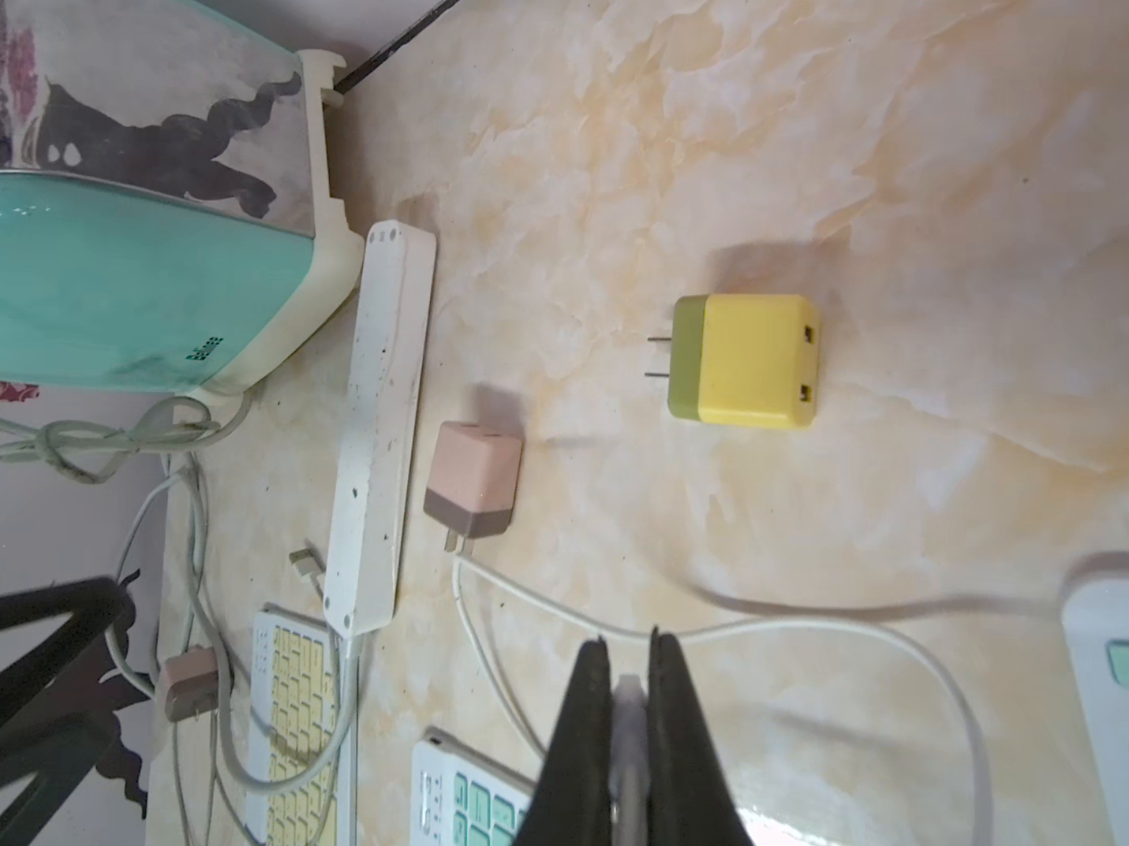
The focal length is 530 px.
Applying a synthetic depth-of-field filter focused right near the lens, which would lose more detail, the white power strip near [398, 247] or the yellow charger? The white power strip
Imagine walking toward the camera from a point far beyond both objects along its line of sight. Which would you reach second, the white power strip or the yellow charger? The yellow charger
Which direction, left or right in the image, do you nudge the white power strip to move it farther from the yellow charger? Left
Camera's view: is leftward or rightward the way to push the pink charger block near [472, 475] so it ends up touching the yellow charger? Rightward
